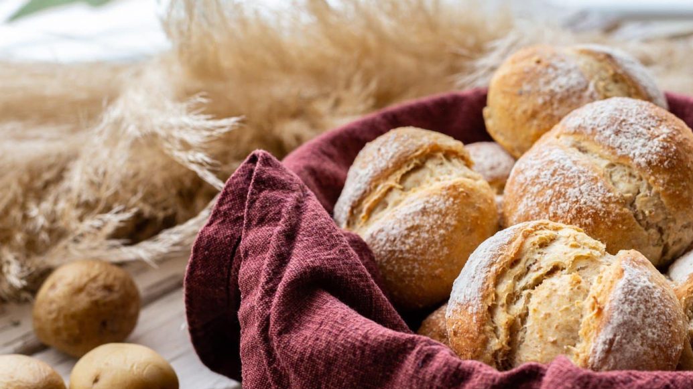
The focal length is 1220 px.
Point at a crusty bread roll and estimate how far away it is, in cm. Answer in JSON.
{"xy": [562, 304], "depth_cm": 43.8}
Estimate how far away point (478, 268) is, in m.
0.46
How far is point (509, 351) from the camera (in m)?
0.45
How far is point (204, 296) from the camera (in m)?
0.51
